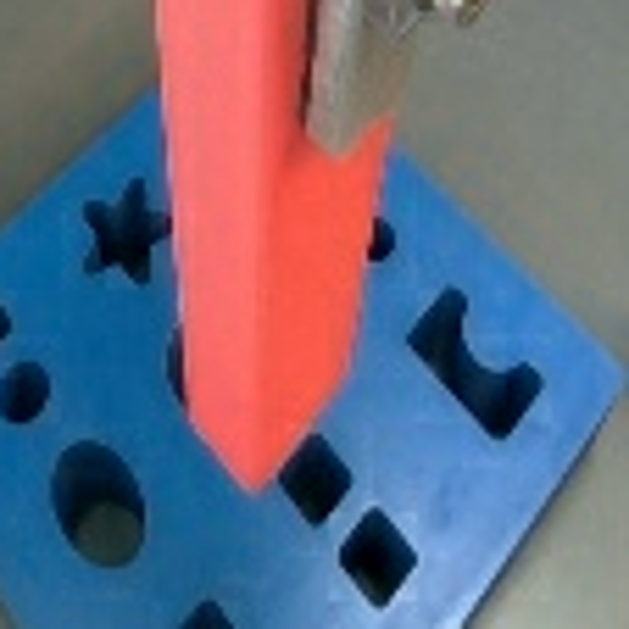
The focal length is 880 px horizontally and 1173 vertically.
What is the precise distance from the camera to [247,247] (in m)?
0.161

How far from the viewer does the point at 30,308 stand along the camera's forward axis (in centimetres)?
37.6

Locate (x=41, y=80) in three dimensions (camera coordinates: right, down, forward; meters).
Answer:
(-0.145, -0.093, 0.445)

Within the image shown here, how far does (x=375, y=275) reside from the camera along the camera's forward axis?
389 millimetres

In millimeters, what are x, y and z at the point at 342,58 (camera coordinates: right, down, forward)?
(4, -29, 129)

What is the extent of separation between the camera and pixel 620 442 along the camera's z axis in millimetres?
421

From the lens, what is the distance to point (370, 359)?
37.4cm

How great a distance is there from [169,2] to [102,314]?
0.829ft

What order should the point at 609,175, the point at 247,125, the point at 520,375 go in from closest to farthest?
1. the point at 247,125
2. the point at 520,375
3. the point at 609,175

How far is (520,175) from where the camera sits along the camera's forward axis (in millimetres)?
478

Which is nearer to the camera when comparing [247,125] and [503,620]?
[247,125]

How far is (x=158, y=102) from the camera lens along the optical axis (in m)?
0.422

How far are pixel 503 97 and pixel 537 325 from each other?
151 millimetres

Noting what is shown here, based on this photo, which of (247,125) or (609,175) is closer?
(247,125)

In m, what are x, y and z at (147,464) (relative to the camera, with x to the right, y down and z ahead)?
(-0.067, 0.045, 0.351)

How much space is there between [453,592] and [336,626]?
0.045 metres

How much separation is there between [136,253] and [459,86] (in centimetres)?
20.0

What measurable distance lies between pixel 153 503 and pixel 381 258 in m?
0.141

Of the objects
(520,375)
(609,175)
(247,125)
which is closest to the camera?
(247,125)

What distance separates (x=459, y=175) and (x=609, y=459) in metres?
0.133

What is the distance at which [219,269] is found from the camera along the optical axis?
176 mm

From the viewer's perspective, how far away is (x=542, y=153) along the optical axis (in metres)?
0.485
